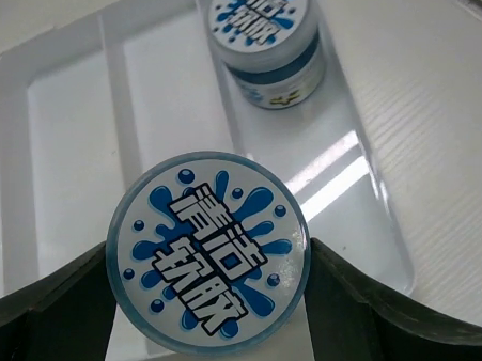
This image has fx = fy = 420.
Input: check: width of the blue-and-white splash lid near x=208, y=244 < 0.044 meters? Yes or no?
Output: no
Input: How far is the white compartmented tray from me, looking through this camera?
Output: 0.362 meters
Input: which of the small jar and the blue-and-white splash lid near x=208, y=244 does the camera see from farther away
Output: the small jar
